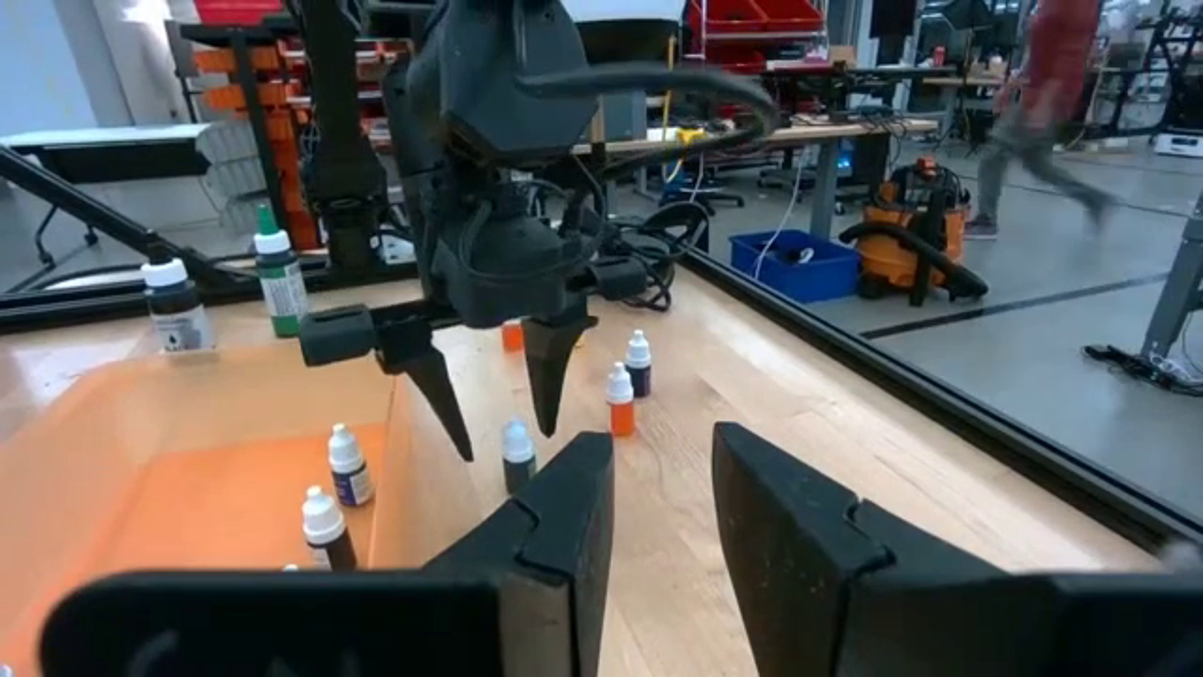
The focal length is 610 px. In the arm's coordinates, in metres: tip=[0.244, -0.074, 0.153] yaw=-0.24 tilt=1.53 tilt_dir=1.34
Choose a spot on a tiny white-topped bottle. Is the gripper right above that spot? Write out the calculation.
Tiny white-topped bottle: pixel (348, 463)
Going straight down, the gripper lands: below the image
Offset right in the image ≈ -0.159 m
Offset up in the image ≈ 0.189 m
Image right, in the arm's axes = (cos(yaw), sin(yaw)) = (cos(-0.24), sin(-0.24)) = (0.971, -0.238)
Image up, in the arm's axes = (-sin(yaw), cos(yaw)) = (0.238, 0.971)
Move = offset right · image right + offset up · image up = -0.159 · (0.971, -0.238) + 0.189 · (0.238, 0.971) = (-0.109, 0.221) m
Target = tip + move = (0.244, -0.074) + (-0.109, 0.221) = (0.135, 0.147) m
Length of the move = √((-0.109)² + 0.221²) = 0.246 m
Lined up (within 0.02 m)? 0.246 ≥ 0.02, so no
